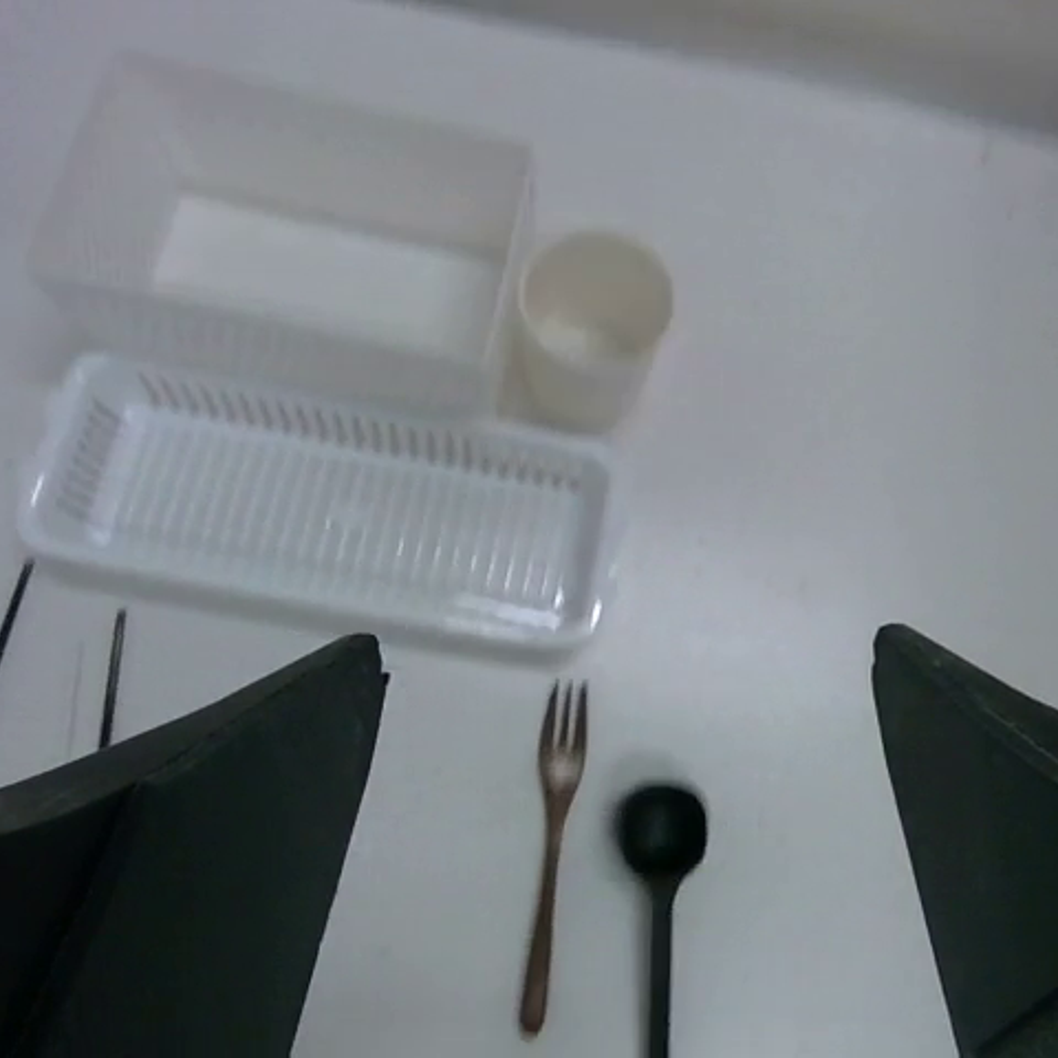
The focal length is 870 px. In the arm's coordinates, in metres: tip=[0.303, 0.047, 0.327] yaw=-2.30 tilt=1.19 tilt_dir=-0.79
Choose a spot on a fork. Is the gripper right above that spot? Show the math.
Fork: at (567, 726)
Going straight down, the gripper lands at: (556, 758)
Error right in the picture ≈ 0.005 m
Error up in the picture ≈ 0.017 m
Picture right, in the arm's axes = (cos(yaw), sin(yaw)) = (cos(-2.30), sin(-2.30)) = (-0.666, -0.746)
Picture up, in the arm's axes = (-sin(yaw), cos(yaw)) = (0.746, -0.666)
Move = error right × picture right + error up × picture up = 0.005 × (-0.666, -0.746) + 0.017 × (0.746, -0.666) = (0.009, -0.015) m
Target = tip + move = (0.303, 0.047) + (0.009, -0.015) = (0.312, 0.032) m
Distance to move = √(0.009² + (-0.015)²) = 0.017 m
Lined up (within 0.02 m)? 0.017 < 0.02, so yes
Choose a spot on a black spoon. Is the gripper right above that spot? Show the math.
Black spoon: at (660, 816)
Going straight down, the gripper lands at: (556, 758)
Error right in the picture ≈ 0.049 m
Error up in the picture ≈ -0.028 m
Picture right, in the arm's axes = (cos(yaw), sin(yaw)) = (cos(-2.30), sin(-2.30)) = (-0.666, -0.746)
Picture up, in the arm's axes = (-sin(yaw), cos(yaw)) = (0.746, -0.666)
Move = error right × picture right + error up × picture up = 0.049 × (-0.666, -0.746) + (-0.028) × (0.746, -0.666) = (-0.054, -0.018) m
Target = tip + move = (0.303, 0.047) + (-0.054, -0.018) = (0.249, 0.029) m
Distance to move = √((-0.054)² + (-0.018)²) = 0.057 m
Lined up (within 0.02 m)? 0.057 ≥ 0.02, so no
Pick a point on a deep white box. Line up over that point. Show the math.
Deep white box: at (247, 230)
Going straight down, the gripper lands at: (556, 758)
Error right in the picture ≈ -0.180 m
Error up in the picture ≈ 0.282 m
Picture right, in the arm's axes = (cos(yaw), sin(yaw)) = (cos(-2.30), sin(-2.30)) = (-0.666, -0.746)
Picture up, in the arm's axes = (-sin(yaw), cos(yaw)) = (0.746, -0.666)
Move = error right × picture right + error up × picture up = -0.180 × (-0.666, -0.746) + 0.282 × (0.746, -0.666) = (0.330, -0.054) m
Target = tip + move = (0.303, 0.047) + (0.330, -0.054) = (0.633, -0.007) m
Distance to move = √(0.330² + (-0.054)²) = 0.334 m
Lined up to begin with (within 0.02 m)? 0.334 ≥ 0.02, so no
